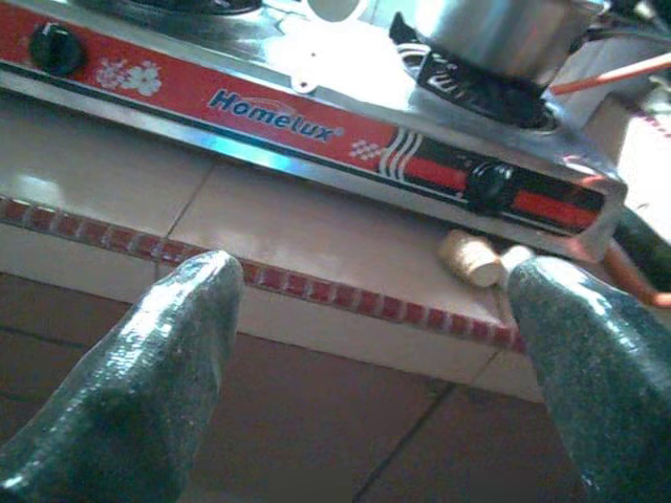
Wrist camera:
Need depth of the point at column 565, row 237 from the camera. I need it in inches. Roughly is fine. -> I'd estimate 16 in.
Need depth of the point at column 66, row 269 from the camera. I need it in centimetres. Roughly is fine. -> Roughly 33 cm.
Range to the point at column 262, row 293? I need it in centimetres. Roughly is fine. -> Its depth is about 33 cm.
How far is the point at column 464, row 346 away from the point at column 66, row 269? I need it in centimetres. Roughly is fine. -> The distance is about 32 cm.
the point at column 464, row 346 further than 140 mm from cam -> yes
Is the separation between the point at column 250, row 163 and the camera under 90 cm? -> yes
